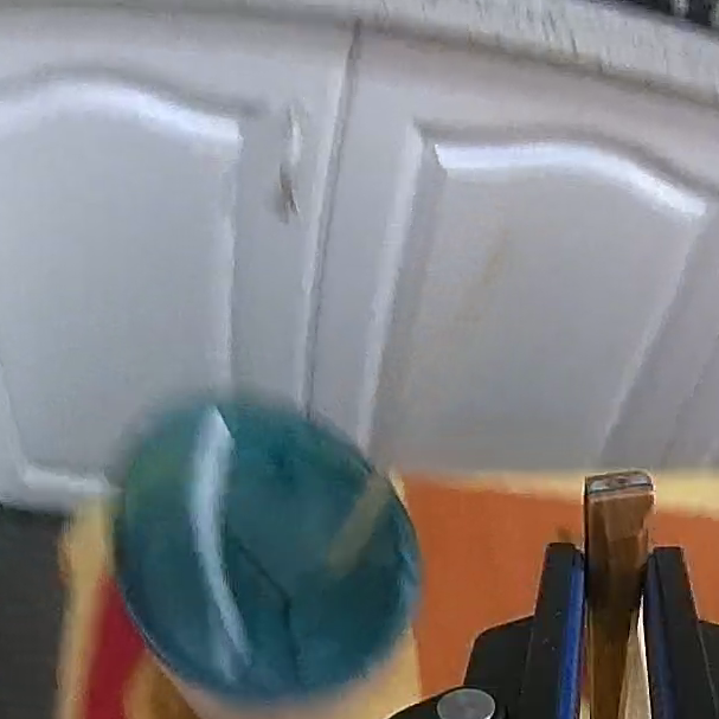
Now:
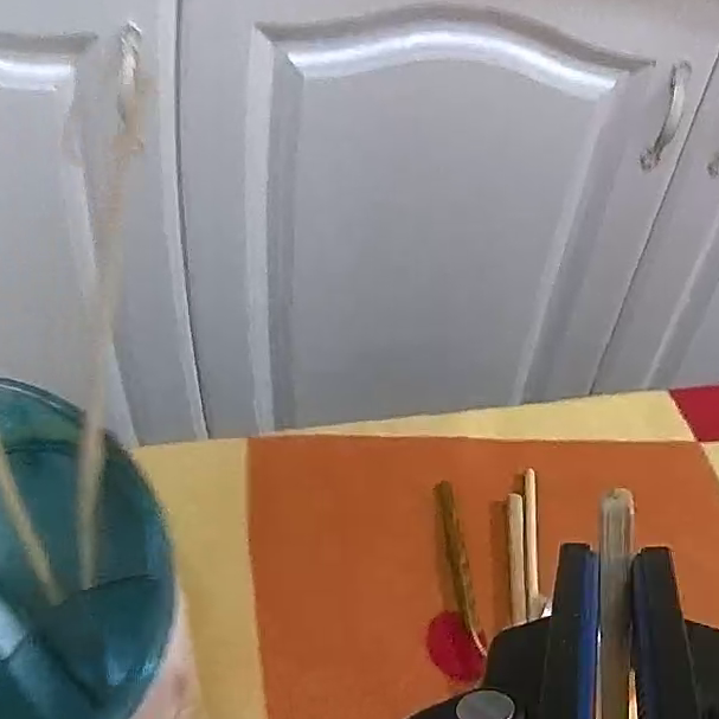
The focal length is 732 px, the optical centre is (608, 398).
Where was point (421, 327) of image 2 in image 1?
[512, 401]
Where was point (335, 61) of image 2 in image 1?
[476, 161]
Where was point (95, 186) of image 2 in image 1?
[243, 238]
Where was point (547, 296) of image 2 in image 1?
[626, 386]
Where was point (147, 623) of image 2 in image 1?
[396, 595]
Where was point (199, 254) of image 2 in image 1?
[328, 312]
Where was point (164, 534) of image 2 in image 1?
[408, 533]
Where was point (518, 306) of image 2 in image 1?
[599, 392]
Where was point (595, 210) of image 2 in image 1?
[677, 315]
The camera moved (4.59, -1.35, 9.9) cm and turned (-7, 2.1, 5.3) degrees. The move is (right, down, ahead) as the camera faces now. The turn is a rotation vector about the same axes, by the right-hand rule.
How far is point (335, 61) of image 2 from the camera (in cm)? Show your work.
Match in image 1: (476, 161)
Lens distortion: too large to triangulate
Depth by eye ≈ 48.5 cm
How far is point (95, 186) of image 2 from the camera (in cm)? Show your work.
Match in image 1: (243, 238)
Lens distortion: too large to triangulate
Depth by eye ≈ 47.1 cm
